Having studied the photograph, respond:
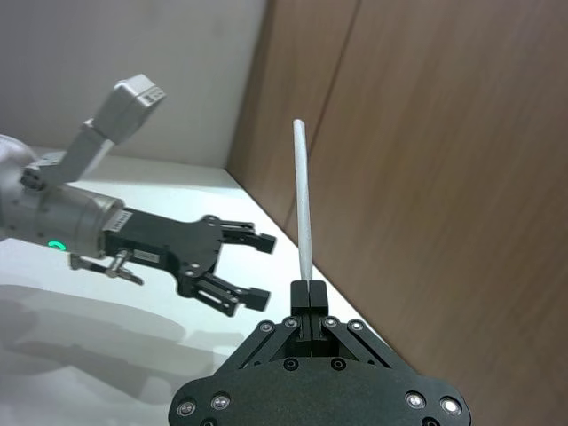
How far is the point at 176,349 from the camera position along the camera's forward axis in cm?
37.0

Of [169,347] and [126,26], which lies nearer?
[169,347]

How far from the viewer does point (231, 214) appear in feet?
2.28

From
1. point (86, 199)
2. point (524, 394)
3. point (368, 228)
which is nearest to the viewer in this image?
point (86, 199)

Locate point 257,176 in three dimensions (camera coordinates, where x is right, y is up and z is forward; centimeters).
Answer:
(-6.0, 7.9, 74.9)

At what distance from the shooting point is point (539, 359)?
331 millimetres

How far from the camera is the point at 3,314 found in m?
0.35

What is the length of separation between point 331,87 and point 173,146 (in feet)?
1.68

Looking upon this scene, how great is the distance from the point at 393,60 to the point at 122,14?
0.58 meters

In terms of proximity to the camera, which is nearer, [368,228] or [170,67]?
[368,228]

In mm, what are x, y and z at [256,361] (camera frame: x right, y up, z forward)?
(-11, -56, 132)

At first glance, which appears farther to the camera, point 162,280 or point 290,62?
point 290,62

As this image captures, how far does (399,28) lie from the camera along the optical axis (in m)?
0.43

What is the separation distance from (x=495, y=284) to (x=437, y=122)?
189 millimetres

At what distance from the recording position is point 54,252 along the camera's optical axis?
449 mm

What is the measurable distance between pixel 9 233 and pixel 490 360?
47.4 centimetres

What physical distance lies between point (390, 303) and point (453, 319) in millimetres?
87

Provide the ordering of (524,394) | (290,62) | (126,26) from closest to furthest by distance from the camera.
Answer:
1. (524,394)
2. (290,62)
3. (126,26)

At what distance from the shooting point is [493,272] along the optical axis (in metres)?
0.36

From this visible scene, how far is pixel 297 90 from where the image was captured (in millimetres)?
606

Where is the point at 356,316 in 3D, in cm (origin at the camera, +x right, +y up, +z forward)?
(10.3, -15.1, 50.8)

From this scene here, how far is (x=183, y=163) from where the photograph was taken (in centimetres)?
87.3

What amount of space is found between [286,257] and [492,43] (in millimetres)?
412
